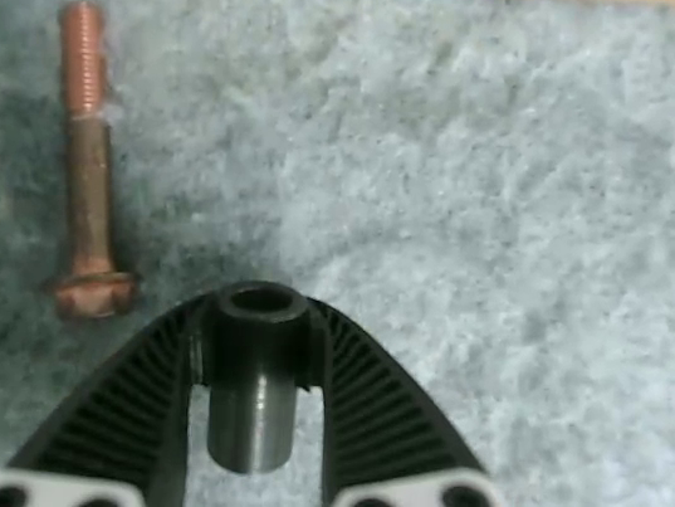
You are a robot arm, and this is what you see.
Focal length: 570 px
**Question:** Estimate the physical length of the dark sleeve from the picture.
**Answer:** about 1.4 in

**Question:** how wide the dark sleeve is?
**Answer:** about 0.8 in

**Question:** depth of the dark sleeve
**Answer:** about 4.1 in

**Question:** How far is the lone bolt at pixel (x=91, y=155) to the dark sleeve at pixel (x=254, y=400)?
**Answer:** about 2.6 in

